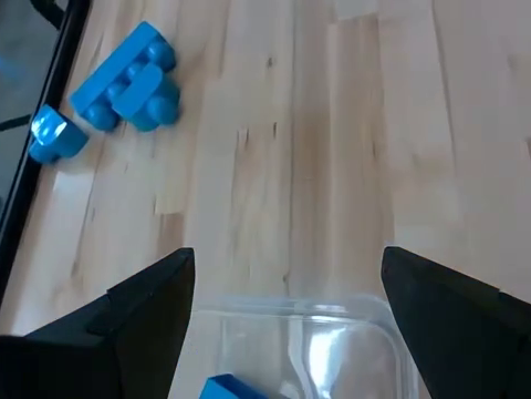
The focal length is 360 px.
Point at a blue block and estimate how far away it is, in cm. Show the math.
Location: (144, 49)
Endpoints: (85, 119), (163, 38)
Size in pixels = √((163 - 85)² + (119 - 38)²) = 112 px
Real size ≈ 12.3 cm
Distance from the camera = focal length · real size / size in pixels = 360 · 12.3 / 112 = 39.5 cm
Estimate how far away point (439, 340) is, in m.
0.079
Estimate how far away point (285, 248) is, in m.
0.277
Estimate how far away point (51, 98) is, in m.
0.466
